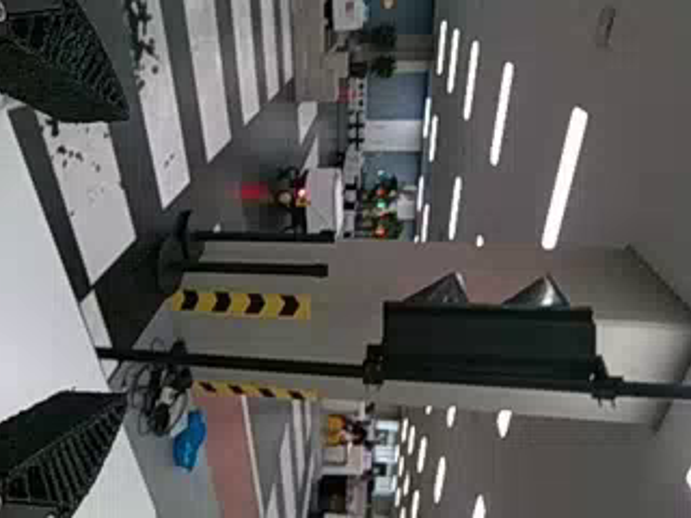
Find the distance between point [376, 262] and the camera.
289 cm
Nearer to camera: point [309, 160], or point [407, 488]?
point [309, 160]
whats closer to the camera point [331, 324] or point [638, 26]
point [331, 324]
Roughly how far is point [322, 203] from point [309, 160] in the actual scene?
281 cm
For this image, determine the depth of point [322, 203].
516 cm
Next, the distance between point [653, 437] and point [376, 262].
182 cm
